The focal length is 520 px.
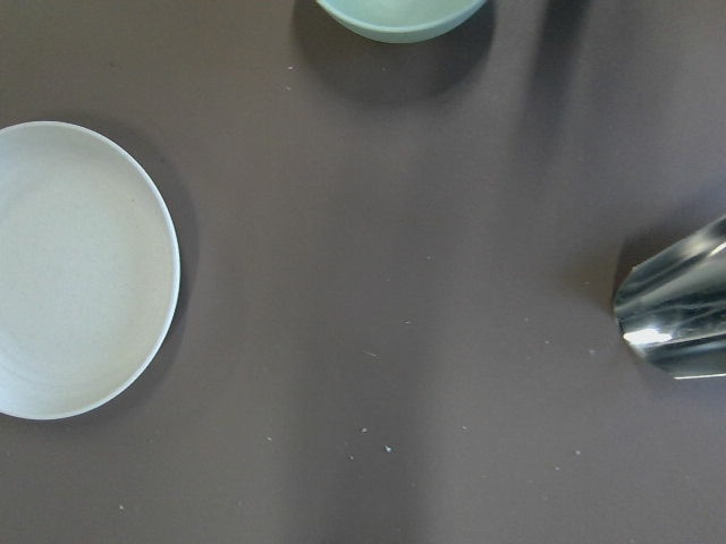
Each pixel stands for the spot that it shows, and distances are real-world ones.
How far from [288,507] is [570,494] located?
0.180 m

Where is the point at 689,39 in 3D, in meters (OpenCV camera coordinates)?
(0.200, -0.143, 0.322)

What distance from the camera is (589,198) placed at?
1.074 feet

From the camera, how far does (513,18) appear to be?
337 mm

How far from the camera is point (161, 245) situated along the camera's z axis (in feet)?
1.180

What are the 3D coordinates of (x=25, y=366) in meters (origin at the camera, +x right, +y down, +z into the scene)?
(-0.241, 0.069, 0.372)

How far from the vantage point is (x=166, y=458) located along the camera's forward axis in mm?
361

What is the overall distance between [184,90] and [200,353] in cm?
18.4

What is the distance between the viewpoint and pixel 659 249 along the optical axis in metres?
0.321

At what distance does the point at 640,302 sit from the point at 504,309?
0.079 m

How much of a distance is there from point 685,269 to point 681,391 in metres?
0.075

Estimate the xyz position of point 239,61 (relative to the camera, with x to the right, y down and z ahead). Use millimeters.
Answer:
(-86, -144, 361)

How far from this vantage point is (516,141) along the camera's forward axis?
334mm

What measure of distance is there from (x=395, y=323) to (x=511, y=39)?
0.198 metres

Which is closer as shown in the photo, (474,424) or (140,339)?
(474,424)

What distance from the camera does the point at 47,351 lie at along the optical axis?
1.227 feet

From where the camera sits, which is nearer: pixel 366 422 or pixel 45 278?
pixel 366 422

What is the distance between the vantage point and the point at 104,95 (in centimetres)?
37.6

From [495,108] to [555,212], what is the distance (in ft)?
0.253

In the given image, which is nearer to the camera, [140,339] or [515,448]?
[515,448]

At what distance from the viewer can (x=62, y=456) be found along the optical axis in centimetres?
37.3
